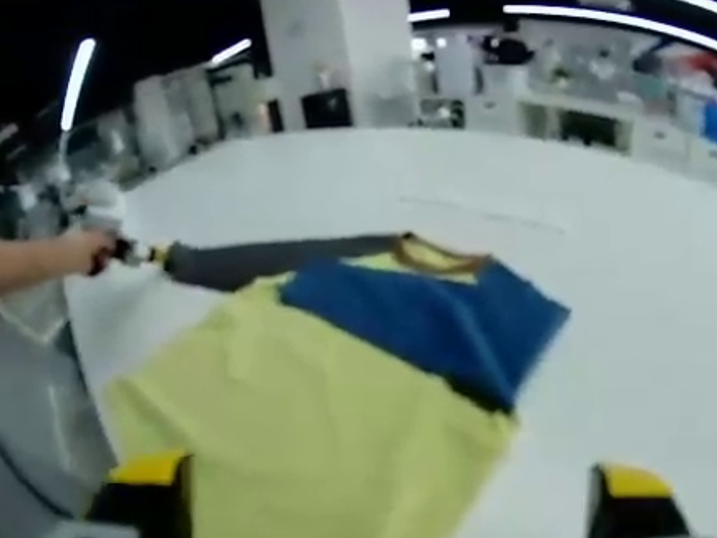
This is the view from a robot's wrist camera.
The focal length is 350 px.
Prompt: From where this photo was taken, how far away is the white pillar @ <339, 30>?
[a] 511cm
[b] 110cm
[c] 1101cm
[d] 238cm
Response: [d] 238cm

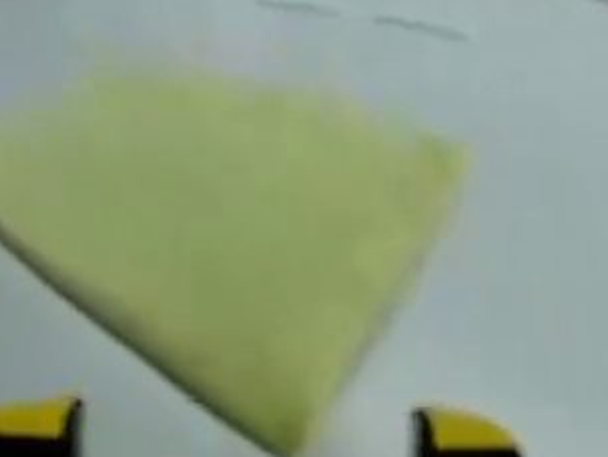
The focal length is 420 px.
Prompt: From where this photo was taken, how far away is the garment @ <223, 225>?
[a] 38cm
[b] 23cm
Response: [b] 23cm

